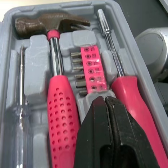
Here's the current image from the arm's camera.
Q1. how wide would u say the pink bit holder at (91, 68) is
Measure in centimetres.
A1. 1.6 centimetres

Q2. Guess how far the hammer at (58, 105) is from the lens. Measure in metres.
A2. 0.101 metres

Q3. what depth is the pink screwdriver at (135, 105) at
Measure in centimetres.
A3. 9.8 centimetres

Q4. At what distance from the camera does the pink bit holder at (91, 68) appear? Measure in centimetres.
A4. 11.8 centimetres

